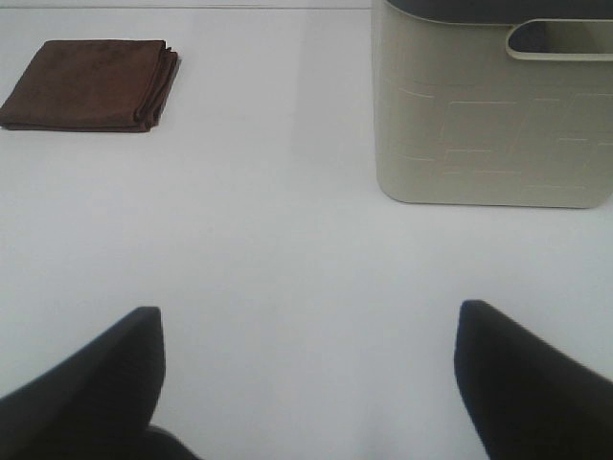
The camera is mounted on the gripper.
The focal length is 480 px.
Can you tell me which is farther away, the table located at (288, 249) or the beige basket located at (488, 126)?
The table is more distant.

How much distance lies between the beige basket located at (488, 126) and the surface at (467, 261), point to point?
About 12.0 cm.

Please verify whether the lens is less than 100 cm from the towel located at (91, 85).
Yes

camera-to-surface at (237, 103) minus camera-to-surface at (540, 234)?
It's 12.6 cm deeper.

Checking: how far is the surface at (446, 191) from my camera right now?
It's 44.1 cm away.

